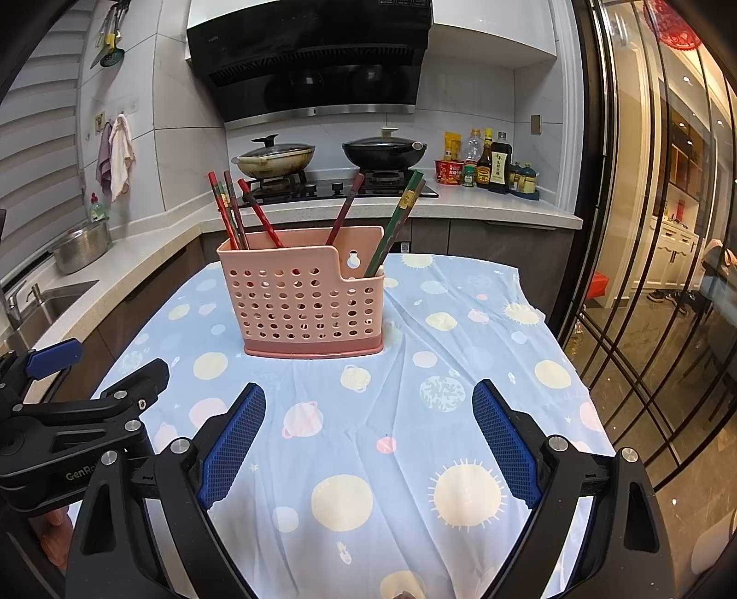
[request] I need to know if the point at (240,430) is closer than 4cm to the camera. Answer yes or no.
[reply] No
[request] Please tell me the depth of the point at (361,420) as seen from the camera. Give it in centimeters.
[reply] 27.5cm
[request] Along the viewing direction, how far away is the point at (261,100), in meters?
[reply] 0.948m
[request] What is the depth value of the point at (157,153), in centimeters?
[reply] 64.2cm
